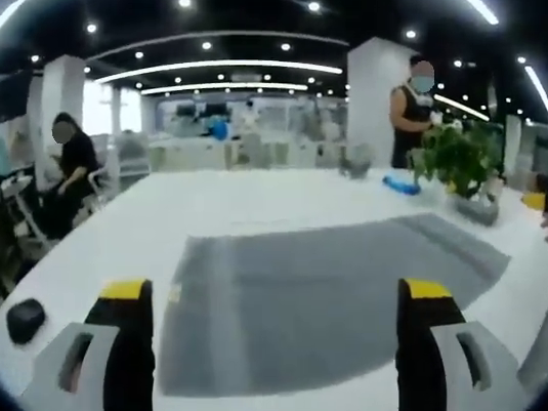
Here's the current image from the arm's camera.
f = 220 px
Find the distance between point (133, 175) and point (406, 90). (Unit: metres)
Straight line: 2.84 m.
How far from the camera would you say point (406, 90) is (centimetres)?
Its depth is about 134 cm.
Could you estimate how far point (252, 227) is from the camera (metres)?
Around 0.58 m.
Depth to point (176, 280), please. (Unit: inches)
The depth is 14 in.
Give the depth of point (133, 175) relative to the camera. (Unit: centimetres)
210 cm or so.
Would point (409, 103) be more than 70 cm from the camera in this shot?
Yes.
